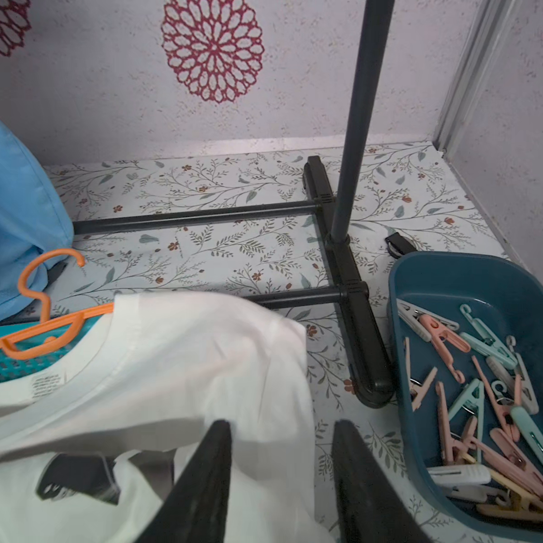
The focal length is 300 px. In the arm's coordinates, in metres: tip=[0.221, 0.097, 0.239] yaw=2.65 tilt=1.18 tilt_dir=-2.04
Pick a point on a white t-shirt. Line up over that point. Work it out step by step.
White t-shirt: pixel (191, 359)
Where the gripper would land: (297, 491)
Gap right in the image ≈ -0.079 m
Gap up in the image ≈ 0.078 m
Image right, in the arm's axes = (cos(yaw), sin(yaw)) = (cos(2.65), sin(2.65)) = (-0.882, 0.472)
Image up, in the arm's axes = (-sin(yaw), cos(yaw)) = (-0.472, -0.882)
Move = gap right × image right + gap up × image up = -0.079 × (-0.882, 0.472) + 0.078 × (-0.472, -0.882) = (0.033, -0.106) m
New position = tip + move = (0.221, 0.097) + (0.033, -0.106) = (0.254, -0.009) m
Distance to move = √(0.033² + (-0.106)²) = 0.111 m
Lined up before the move (within 0.02 m)? 0.111 ≥ 0.02, so no
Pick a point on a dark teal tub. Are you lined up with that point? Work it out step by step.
Dark teal tub: pixel (441, 281)
Where the gripper would land: (297, 491)
Gap right in the image ≈ 0.185 m
Gap up in the image ≈ 0.215 m
Image right, in the arm's axes = (cos(yaw), sin(yaw)) = (cos(2.65), sin(2.65)) = (-0.882, 0.472)
Image up, in the arm's axes = (-sin(yaw), cos(yaw)) = (-0.472, -0.882)
Move = gap right × image right + gap up × image up = 0.185 × (-0.882, 0.472) + 0.215 × (-0.472, -0.882) = (-0.265, -0.102) m
New position = tip + move = (0.221, 0.097) + (-0.265, -0.102) = (-0.044, -0.005) m
Distance to move = √((-0.265)² + (-0.102)²) = 0.284 m
Lined up (within 0.02 m)? 0.284 ≥ 0.02, so no
